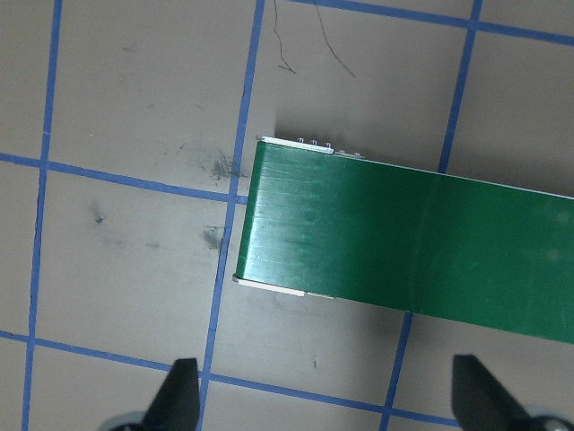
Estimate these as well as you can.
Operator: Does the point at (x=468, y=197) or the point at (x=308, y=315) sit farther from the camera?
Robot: the point at (x=308, y=315)
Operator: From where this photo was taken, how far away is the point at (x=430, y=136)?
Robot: ~48.2 centimeters
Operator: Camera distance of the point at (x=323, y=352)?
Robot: ~52.7 centimeters
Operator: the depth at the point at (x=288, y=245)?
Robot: ~43.8 centimeters
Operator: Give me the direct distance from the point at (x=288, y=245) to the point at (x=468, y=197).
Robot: ~19.0 centimeters
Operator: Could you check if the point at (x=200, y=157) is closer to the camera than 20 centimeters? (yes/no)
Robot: no
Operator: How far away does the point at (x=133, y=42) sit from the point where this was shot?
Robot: ~49.0 centimeters
